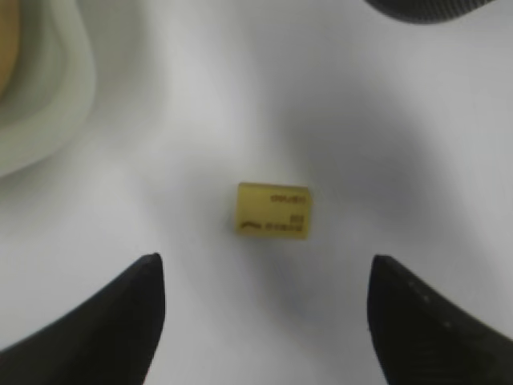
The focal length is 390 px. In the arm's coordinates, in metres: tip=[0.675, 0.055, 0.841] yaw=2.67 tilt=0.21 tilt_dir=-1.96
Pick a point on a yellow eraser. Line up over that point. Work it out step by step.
Yellow eraser: at (271, 210)
Going straight down, the gripper lands at: (264, 232)
Offset right in the image ≈ 0.003 m
Offset up in the image ≈ 0.009 m
Image right, in the arm's axes = (cos(yaw), sin(yaw)) = (cos(2.67), sin(2.67)) = (-0.891, 0.454)
Image up, in the arm's axes = (-sin(yaw), cos(yaw)) = (-0.454, -0.891)
Move = offset right × image right + offset up × image up = 0.003 × (-0.891, 0.454) + 0.009 × (-0.454, -0.891) = (-0.007, -0.007) m
Goal = tip + move = (0.675, 0.055) + (-0.007, -0.007) = (0.668, 0.048) m
Length of the move = √((-0.007)² + (-0.007)²) = 0.010 m
Lined up before the move (within 0.02 m)? 0.010 < 0.02, so yes
